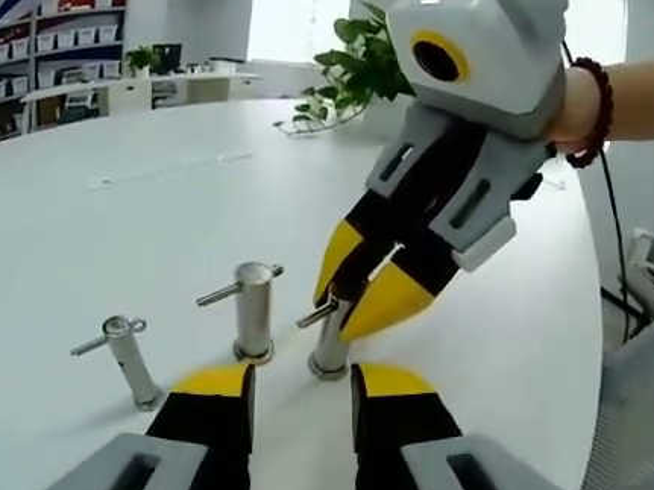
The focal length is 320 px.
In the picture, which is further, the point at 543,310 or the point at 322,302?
the point at 543,310

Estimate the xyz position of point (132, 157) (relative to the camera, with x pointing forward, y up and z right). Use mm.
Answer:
(466, 149, -333)

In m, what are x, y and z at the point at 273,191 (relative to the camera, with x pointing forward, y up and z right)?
(0.413, 0.069, -0.069)

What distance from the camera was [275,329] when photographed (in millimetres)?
217

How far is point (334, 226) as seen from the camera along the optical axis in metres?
0.36

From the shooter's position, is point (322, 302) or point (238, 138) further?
point (238, 138)

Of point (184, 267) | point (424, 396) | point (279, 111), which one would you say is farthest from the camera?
point (279, 111)

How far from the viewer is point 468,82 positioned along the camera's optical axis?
4.29 inches

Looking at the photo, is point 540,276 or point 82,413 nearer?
point 82,413

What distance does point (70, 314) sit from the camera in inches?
7.07

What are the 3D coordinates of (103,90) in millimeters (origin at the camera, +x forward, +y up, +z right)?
(2160, 1402, -2017)

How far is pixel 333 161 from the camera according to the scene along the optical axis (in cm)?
56.3

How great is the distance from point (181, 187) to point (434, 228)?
35.2cm

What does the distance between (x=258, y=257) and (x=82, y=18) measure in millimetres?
5585

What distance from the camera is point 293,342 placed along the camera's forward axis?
0.690 feet

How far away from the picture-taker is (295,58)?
10.800 feet

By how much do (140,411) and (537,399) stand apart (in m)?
0.26

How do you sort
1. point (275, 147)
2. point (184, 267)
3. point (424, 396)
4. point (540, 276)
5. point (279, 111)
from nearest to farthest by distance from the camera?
point (424, 396), point (184, 267), point (540, 276), point (275, 147), point (279, 111)

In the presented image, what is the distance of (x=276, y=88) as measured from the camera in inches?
139.24

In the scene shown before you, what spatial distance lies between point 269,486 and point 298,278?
0.17 m

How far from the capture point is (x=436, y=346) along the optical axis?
0.22 metres

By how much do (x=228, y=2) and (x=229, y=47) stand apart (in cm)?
84.6
